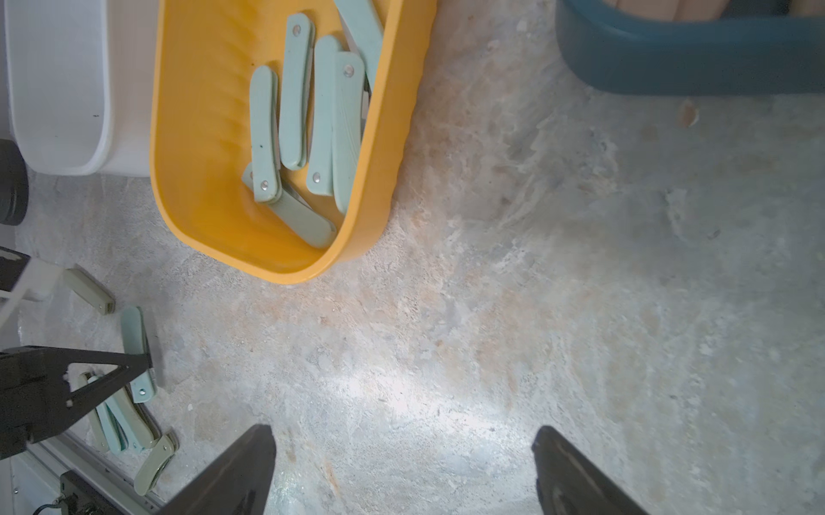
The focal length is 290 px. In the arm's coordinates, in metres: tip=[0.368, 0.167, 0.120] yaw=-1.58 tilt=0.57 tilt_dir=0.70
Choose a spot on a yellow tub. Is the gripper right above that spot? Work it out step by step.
Yellow tub: pixel (219, 38)
Spot straight below the gripper: (463, 347)
Offset right in the image: about -0.166 m
Offset up in the image: about 0.199 m
Image right, in the arm's axes = (cos(yaw), sin(yaw)) = (cos(-1.58), sin(-1.58)) = (-0.009, -1.000)
Image up, in the arm's axes = (-sin(yaw), cos(yaw)) = (1.000, -0.009)
Move = offset right * image right + offset up * image up = -0.166 * (-0.009, -1.000) + 0.199 * (1.000, -0.009) = (0.200, 0.164) m
Target = tip + move = (0.368, 0.167) + (0.200, 0.164) = (0.568, 0.331) m
Distance to move = sqrt(0.200^2 + 0.164^2) = 0.259 m
Lined up (within 0.02 m)? 0.259 >= 0.02, so no
